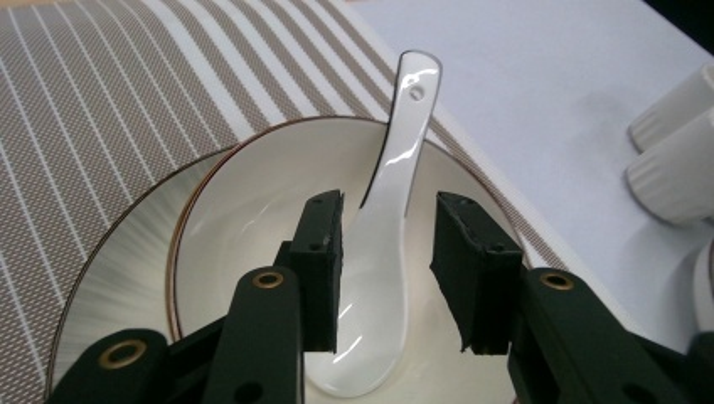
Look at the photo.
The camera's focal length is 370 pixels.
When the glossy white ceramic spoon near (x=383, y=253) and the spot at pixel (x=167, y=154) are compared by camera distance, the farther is the spot at pixel (x=167, y=154).
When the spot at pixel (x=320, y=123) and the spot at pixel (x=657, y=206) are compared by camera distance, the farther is the spot at pixel (x=657, y=206).
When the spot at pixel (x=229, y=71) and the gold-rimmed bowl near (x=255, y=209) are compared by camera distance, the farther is the spot at pixel (x=229, y=71).
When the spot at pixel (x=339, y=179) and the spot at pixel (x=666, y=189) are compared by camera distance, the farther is the spot at pixel (x=666, y=189).
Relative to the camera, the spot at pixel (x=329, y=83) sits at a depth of 253 mm.
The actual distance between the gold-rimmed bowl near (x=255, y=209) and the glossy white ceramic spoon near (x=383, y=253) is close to 55 mm.
